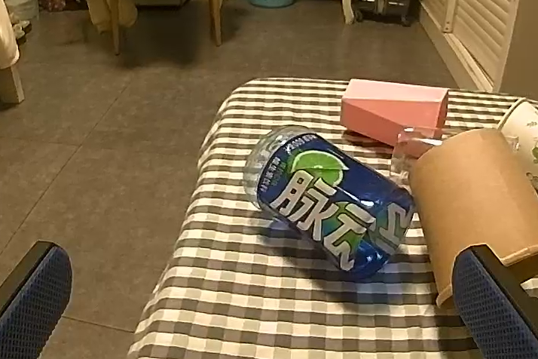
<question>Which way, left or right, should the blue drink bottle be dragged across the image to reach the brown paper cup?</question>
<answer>right</answer>
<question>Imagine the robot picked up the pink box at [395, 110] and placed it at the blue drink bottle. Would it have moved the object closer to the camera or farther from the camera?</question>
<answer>closer</answer>
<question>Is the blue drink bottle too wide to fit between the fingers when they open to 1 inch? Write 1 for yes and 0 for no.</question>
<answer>1</answer>
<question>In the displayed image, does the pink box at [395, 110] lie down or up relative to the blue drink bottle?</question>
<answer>up</answer>
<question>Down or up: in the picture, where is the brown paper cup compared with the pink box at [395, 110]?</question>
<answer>down</answer>
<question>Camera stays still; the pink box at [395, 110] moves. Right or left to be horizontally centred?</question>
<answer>left</answer>
